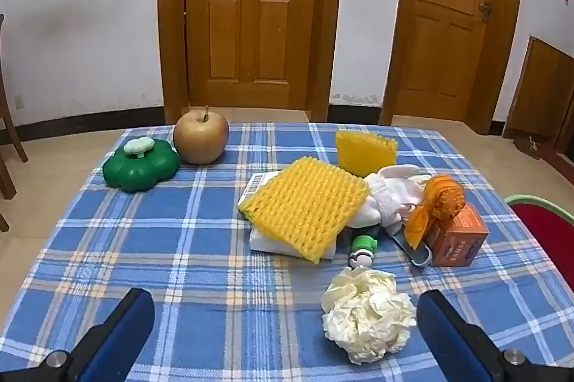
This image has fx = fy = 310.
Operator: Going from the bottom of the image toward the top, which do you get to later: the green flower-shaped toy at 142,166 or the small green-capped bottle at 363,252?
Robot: the green flower-shaped toy
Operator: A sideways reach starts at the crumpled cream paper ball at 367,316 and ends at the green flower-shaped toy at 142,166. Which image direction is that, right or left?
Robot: left
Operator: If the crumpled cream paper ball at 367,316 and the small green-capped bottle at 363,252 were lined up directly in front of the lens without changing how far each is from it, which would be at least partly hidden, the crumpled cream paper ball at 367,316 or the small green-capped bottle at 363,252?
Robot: the small green-capped bottle
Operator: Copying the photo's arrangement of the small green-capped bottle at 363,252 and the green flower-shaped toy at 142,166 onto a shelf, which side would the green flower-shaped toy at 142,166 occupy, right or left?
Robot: left
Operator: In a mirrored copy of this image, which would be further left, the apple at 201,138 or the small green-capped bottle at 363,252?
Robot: the small green-capped bottle
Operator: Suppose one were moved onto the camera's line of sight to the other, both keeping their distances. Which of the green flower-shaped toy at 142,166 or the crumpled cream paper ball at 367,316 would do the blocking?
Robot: the crumpled cream paper ball
